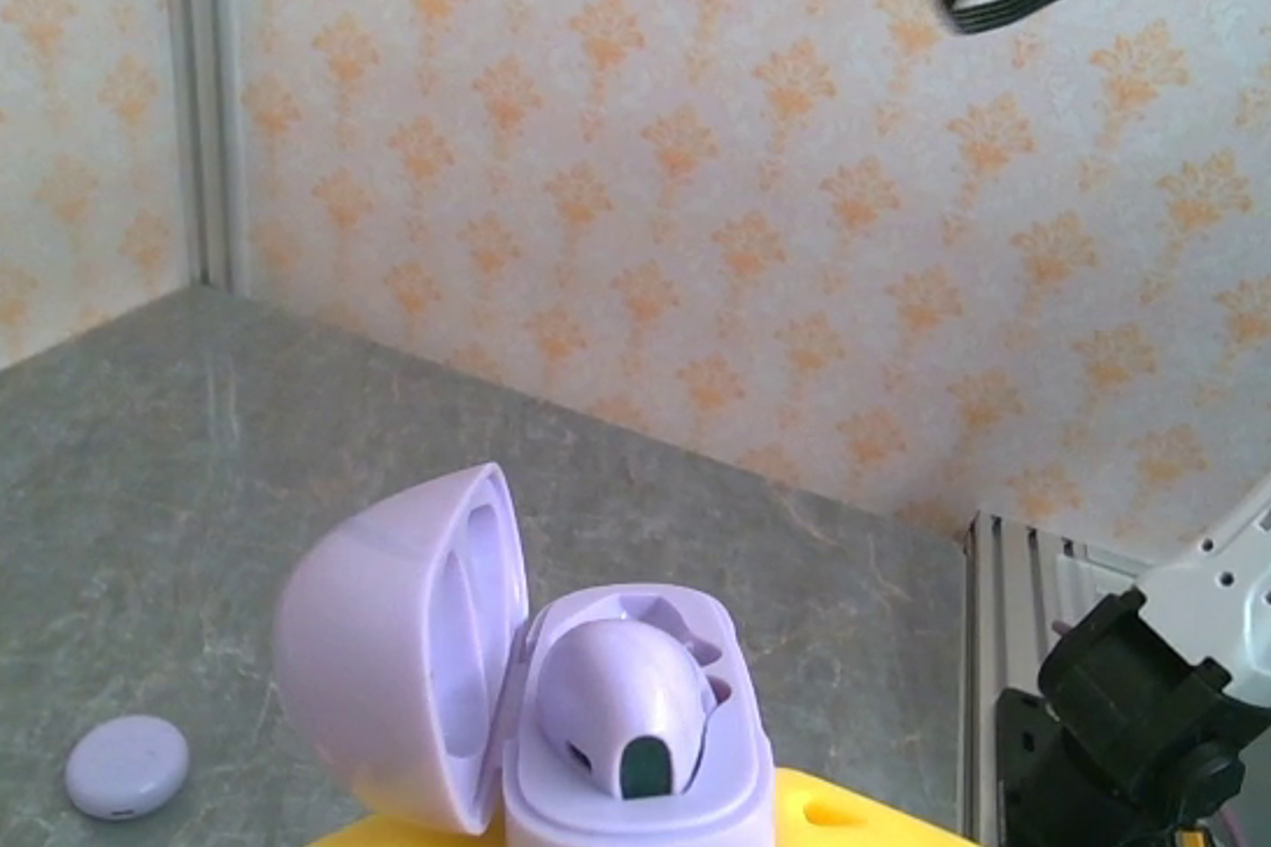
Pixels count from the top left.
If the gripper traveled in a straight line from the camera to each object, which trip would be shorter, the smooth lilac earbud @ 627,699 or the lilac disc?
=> the smooth lilac earbud
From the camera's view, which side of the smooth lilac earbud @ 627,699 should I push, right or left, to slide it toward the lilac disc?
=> right
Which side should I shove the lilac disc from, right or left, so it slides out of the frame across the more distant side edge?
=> left
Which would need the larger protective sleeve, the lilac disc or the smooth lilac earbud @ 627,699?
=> the lilac disc
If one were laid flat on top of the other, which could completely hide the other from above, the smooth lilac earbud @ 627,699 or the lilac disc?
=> the lilac disc
